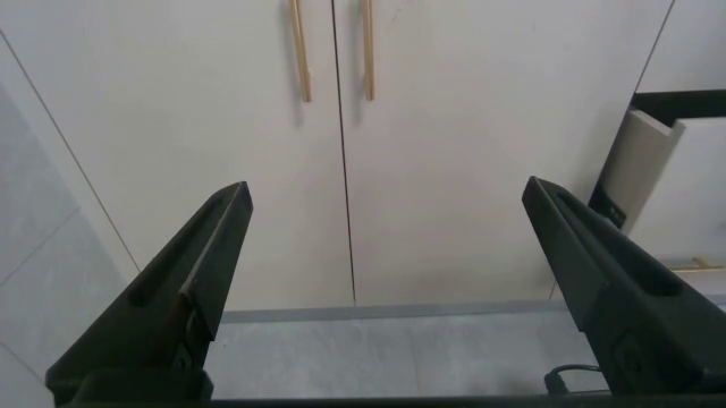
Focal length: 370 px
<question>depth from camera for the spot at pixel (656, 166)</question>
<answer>About 47.2 cm</answer>
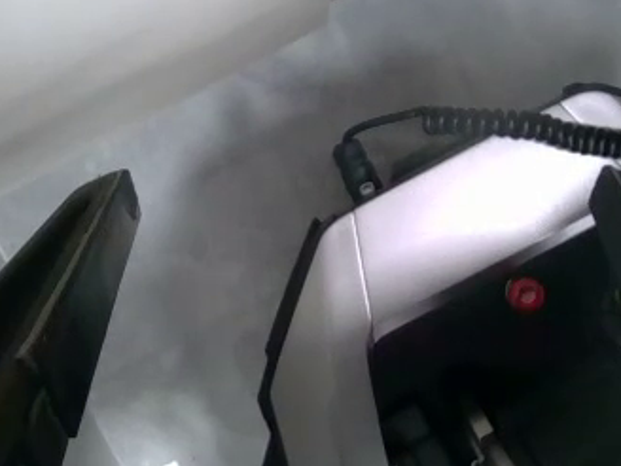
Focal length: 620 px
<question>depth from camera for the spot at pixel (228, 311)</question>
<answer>About 69.2 cm</answer>
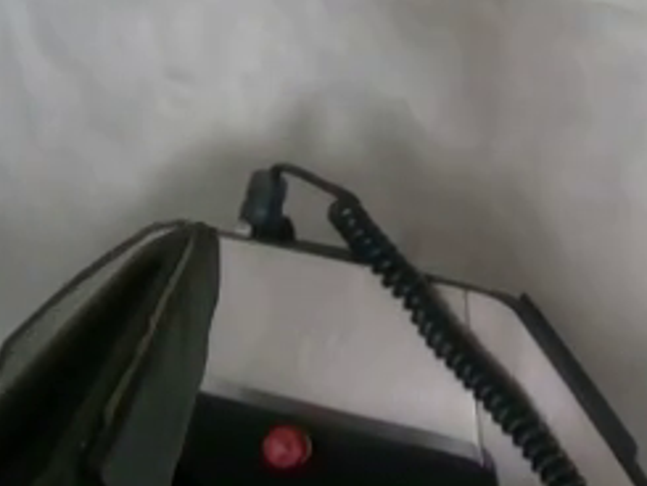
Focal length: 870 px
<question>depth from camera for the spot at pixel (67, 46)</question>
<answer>About 88.9 cm</answer>
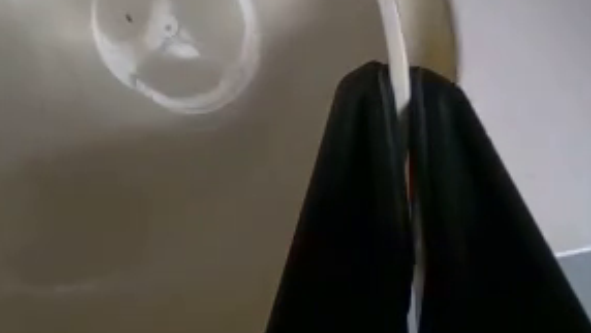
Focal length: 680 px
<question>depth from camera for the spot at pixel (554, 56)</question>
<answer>About 21.9 cm</answer>
